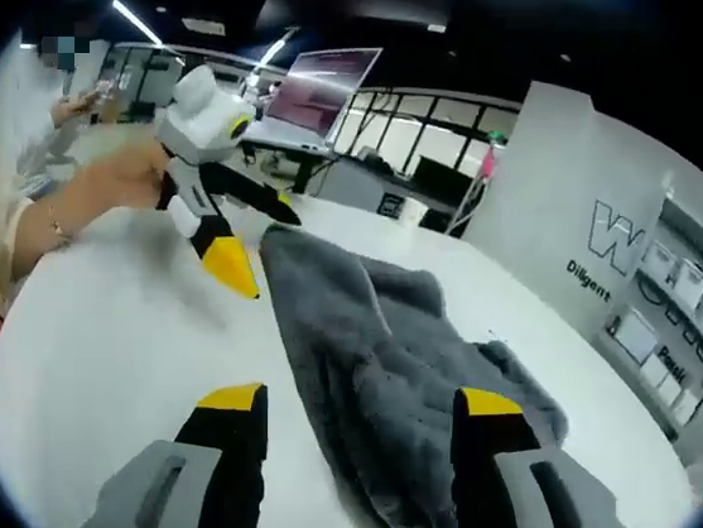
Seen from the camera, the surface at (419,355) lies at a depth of 25.3 cm.
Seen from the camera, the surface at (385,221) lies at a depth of 72.6 cm.
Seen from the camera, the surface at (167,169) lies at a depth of 18.0 cm.
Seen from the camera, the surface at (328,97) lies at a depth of 48.0 cm.
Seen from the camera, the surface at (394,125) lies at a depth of 453.6 cm.
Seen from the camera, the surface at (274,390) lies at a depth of 16.4 cm.
